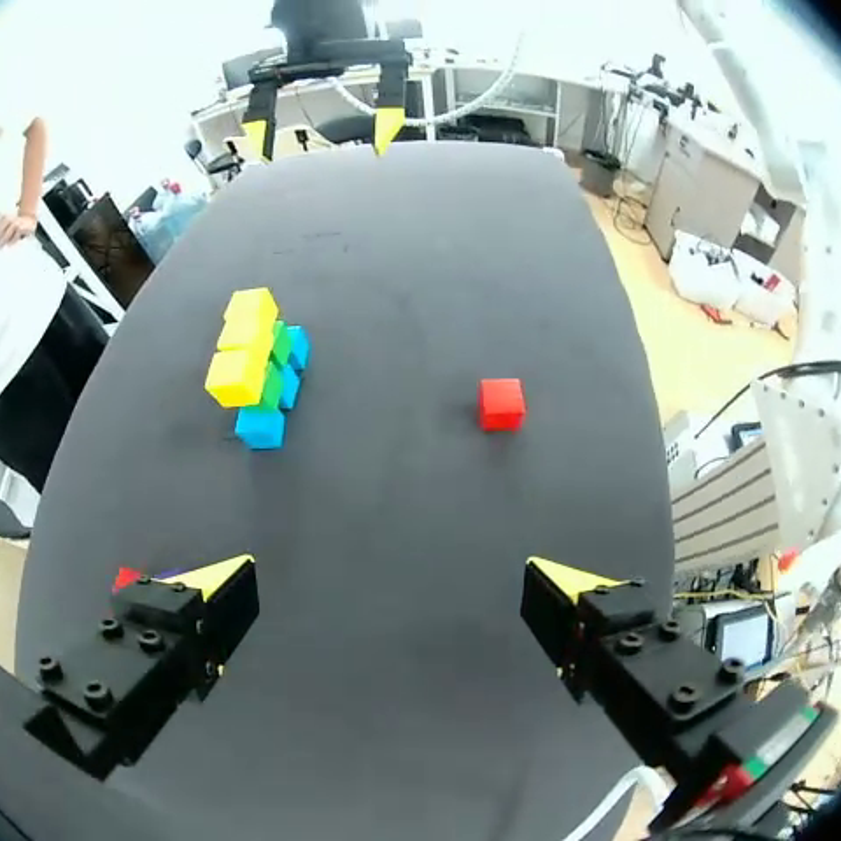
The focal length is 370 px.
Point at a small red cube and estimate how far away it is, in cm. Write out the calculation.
Location: (501, 402)
Endpoints: (501, 379), (501, 430)
Apparent span = 430 - 379 = 51 px
Real span ≈ 3.9 cm
Depth = focal length * real span / apparent span = 370 * 3.9 / 51 = 28.3 cm
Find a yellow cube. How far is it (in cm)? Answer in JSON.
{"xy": [237, 372], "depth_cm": 23.6}
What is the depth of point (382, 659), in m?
0.219
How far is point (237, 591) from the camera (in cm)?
8.9
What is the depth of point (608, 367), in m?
0.303
